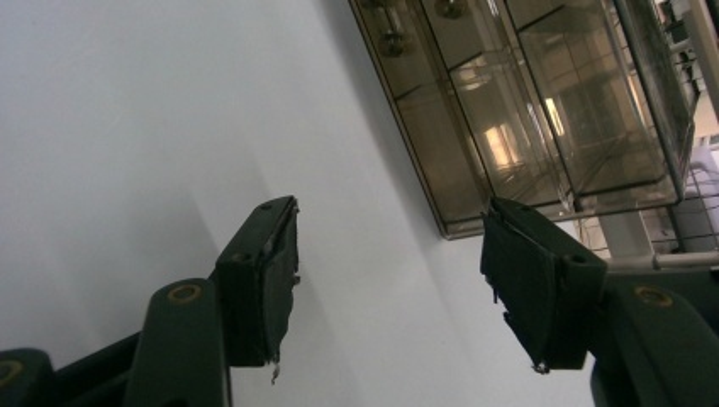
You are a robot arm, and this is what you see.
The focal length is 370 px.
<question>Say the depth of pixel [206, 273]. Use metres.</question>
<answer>0.124 metres</answer>
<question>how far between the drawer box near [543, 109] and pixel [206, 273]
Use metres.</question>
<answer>0.146 metres</answer>
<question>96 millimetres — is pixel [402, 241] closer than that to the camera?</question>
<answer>no</answer>
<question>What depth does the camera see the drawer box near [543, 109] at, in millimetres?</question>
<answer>153 millimetres</answer>
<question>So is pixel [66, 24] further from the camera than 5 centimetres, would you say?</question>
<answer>yes</answer>
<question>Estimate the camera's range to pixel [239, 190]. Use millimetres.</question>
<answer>138 millimetres</answer>
